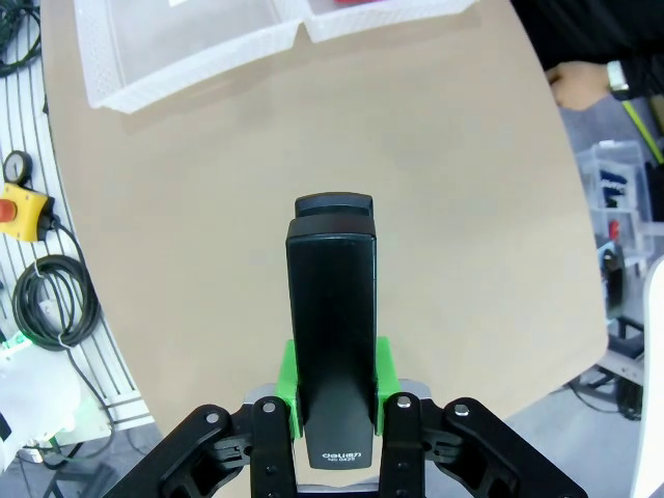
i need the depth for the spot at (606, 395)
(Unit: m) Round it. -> 1.18
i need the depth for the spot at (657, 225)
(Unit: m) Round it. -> 1.27
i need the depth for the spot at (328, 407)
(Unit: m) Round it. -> 0.12
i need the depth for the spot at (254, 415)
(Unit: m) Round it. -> 0.10
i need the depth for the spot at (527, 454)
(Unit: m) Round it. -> 0.08
